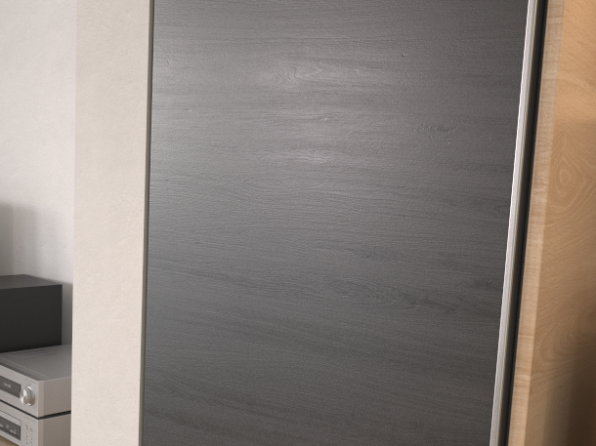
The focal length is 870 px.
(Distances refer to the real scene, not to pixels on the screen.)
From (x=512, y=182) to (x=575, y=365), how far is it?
0.41 m

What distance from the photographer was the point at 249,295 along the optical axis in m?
1.30

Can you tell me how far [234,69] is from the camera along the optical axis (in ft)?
4.24

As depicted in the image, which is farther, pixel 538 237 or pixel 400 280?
pixel 400 280

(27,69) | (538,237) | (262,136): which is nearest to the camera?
(538,237)

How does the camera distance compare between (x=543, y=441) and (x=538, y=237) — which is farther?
(x=543, y=441)

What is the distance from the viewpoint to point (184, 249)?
1.35m

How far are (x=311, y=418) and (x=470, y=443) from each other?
0.24 m

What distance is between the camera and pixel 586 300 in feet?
4.49

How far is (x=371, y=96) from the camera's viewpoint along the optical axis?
119 cm

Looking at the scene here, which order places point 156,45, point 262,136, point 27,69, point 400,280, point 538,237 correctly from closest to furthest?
point 538,237 → point 400,280 → point 262,136 → point 156,45 → point 27,69

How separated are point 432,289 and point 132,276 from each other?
51cm

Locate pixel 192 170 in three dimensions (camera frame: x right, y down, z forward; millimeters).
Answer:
(-161, -80, 1339)

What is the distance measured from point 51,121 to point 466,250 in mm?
1481

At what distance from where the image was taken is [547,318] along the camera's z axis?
1.14 meters

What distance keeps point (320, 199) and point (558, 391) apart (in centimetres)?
45

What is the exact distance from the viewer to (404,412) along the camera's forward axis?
3.87 feet

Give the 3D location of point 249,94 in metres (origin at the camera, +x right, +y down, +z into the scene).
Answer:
(-0.07, -0.19, 1.28)

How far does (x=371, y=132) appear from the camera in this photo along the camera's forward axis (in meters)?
1.19

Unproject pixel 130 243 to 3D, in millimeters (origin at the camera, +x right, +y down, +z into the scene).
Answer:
(-271, 34, 1404)

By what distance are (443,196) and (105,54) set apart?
61 centimetres

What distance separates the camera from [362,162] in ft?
3.93
